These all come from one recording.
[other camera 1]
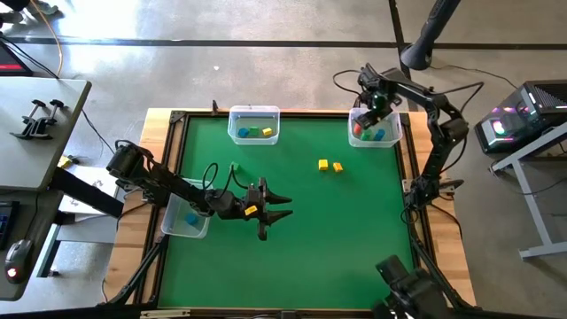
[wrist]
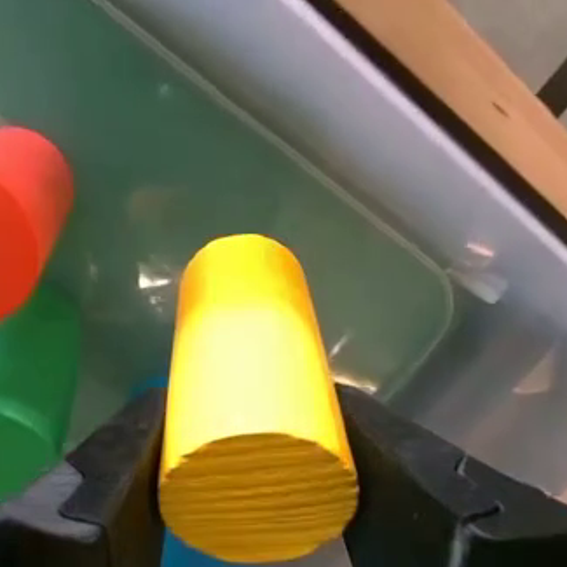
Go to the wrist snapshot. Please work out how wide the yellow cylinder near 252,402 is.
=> around 27 mm
